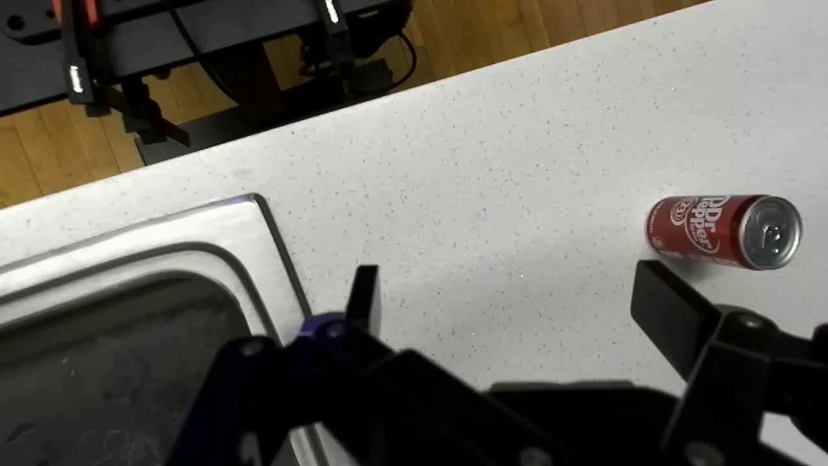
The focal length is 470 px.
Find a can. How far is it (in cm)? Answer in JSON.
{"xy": [702, 231], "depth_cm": 38.6}
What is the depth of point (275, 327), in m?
0.376
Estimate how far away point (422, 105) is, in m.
0.403
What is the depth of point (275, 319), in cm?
37.4
